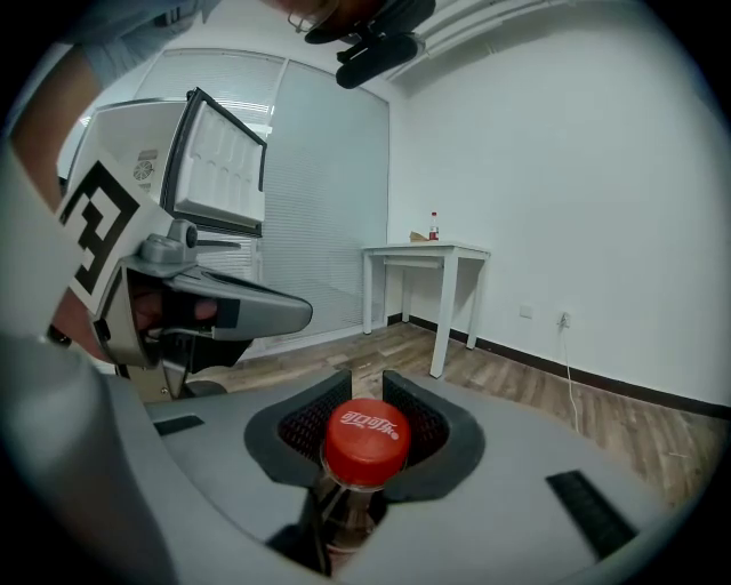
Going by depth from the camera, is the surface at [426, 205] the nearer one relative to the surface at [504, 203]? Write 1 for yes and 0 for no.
0

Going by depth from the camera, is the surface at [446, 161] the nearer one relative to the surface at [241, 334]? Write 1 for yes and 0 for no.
0

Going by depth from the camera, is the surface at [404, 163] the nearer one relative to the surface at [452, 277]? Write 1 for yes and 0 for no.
0

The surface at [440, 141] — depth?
1.22 m

